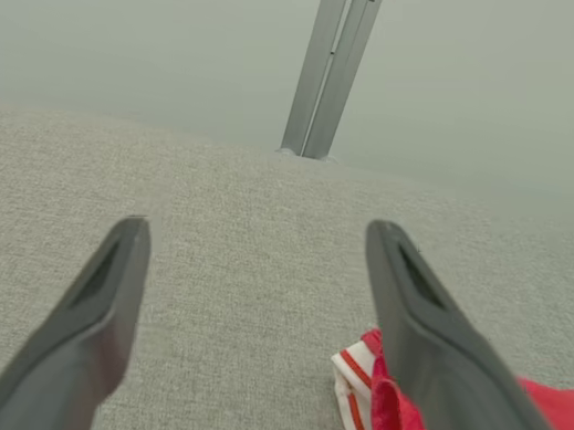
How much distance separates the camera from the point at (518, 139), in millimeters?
810 millimeters

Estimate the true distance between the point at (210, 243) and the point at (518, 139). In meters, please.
0.635 meters

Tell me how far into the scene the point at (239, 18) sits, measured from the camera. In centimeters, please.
69.9 centimeters

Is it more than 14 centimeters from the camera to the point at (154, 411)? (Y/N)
Y

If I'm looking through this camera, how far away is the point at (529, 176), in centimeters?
84.2 centimeters

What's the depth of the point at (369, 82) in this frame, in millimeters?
754 millimeters

